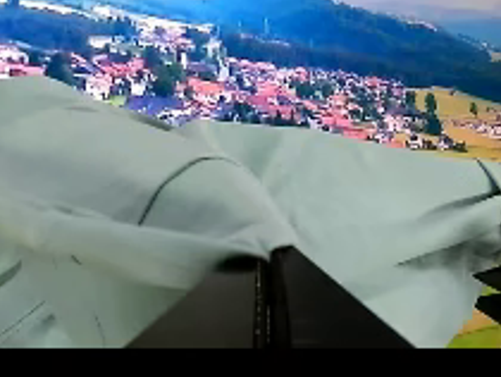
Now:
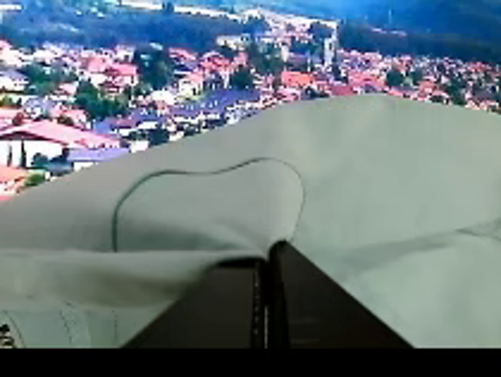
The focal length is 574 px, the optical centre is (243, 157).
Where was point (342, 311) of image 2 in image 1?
on the gripper
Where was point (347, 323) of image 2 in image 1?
on the gripper
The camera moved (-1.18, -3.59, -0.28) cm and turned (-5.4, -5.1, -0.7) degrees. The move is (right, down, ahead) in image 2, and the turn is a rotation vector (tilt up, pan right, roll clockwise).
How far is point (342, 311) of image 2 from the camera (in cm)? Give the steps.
Same point in image 1: it moves with the camera, so can't triangulate
Depth by eye: about 12.4 cm
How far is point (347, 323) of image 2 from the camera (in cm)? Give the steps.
Same point in image 1: it moves with the camera, so can't triangulate
Depth by eye: about 12.0 cm
